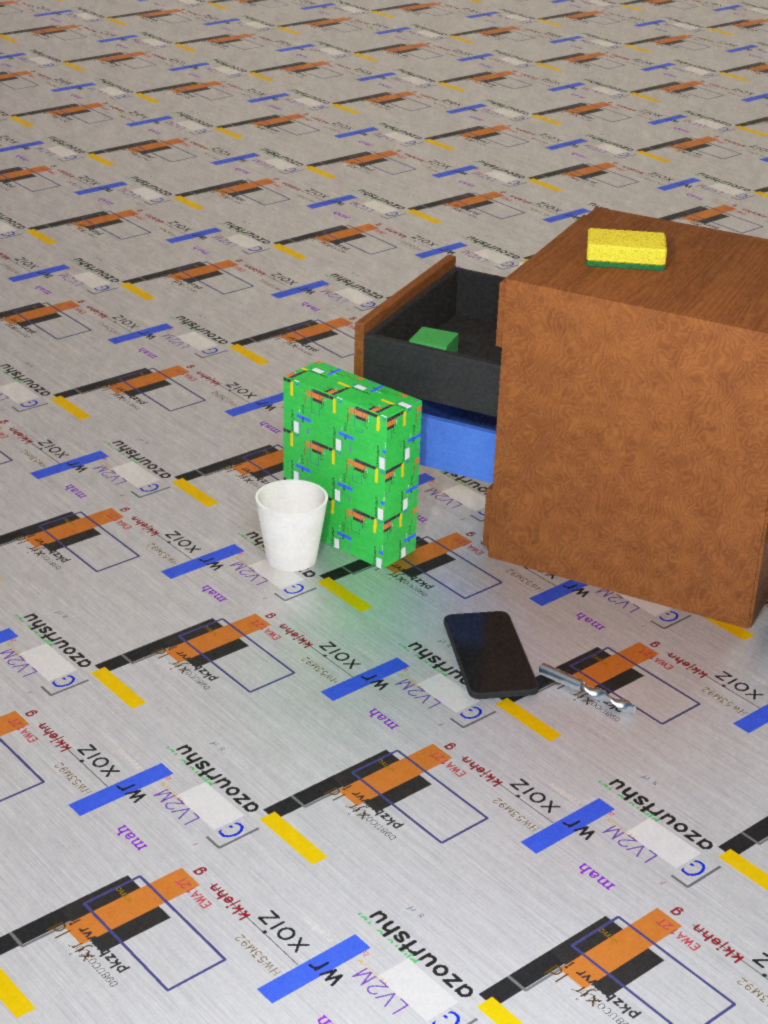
### What depth would a depth sensor at the camera report for the sponge at pixel column 626, row 249?
A) 1.91 m B) 4.04 m
A

### What depth would a depth sensor at the camera report for the box at pixel column 355, row 458?
A) 1.99 m B) 0.51 m C) 1.01 m
A

### What depth would a depth sensor at the camera report for the phone at pixel column 490, row 655?
A) 3.12 m B) 1.86 m
B

### What depth would a depth sensor at the camera report for the point at column 757, row 482?
A) 3.66 m B) 7.24 m C) 1.85 m D) 14.30 m
C

### What depth would a depth sensor at the camera report for the point at column 665, row 388?
A) 1.01 m B) 0.55 m C) 3.41 m D) 1.85 m
D

### What depth would a depth sensor at the camera report for the point at column 256, row 289?
A) 4.68 m B) 2.77 m
B

